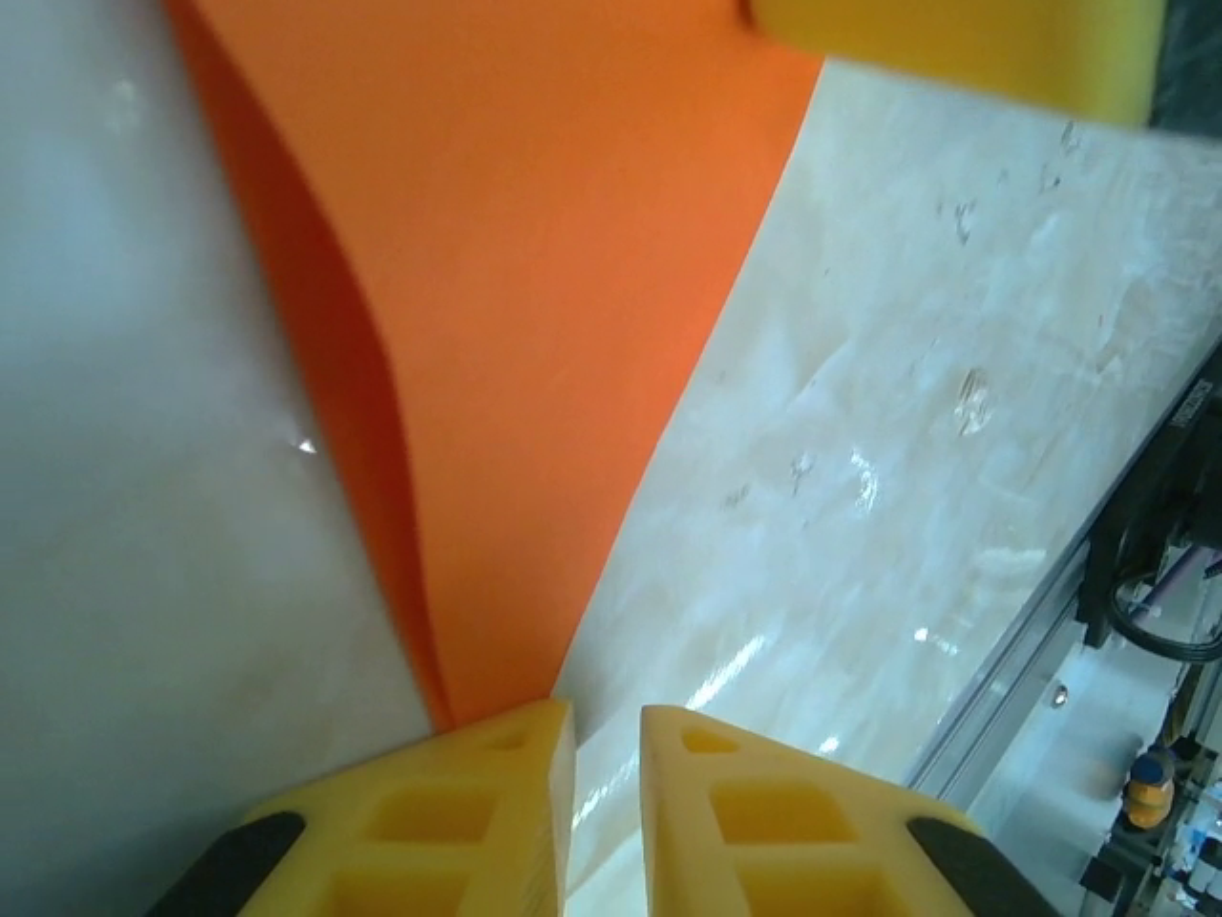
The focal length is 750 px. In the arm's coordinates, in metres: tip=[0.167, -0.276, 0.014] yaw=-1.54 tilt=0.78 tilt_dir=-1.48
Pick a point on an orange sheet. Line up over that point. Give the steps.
Orange sheet: at (503, 199)
Spot straight below the gripper: (582, 722)
Error right in the image ≈ -0.008 m
Error up in the image ≈ 0.064 m
Image right, in the arm's axes = (cos(yaw), sin(yaw)) = (cos(-1.54), sin(-1.54)) = (0.031, -1.000)
Image up, in the arm's axes = (-sin(yaw), cos(yaw)) = (1.000, 0.031)
Move = error right × image right + error up × image up = -0.008 × (0.031, -1.000) + 0.064 × (1.000, 0.031) = (0.064, 0.010) m
Target = tip + move = (0.167, -0.276) + (0.064, 0.010) = (0.231, -0.266) m
Length of the move = √(0.064² + 0.010²) = 0.065 m
Lined up to begin with (within 0.02 m)? 0.065 ≥ 0.02, so no
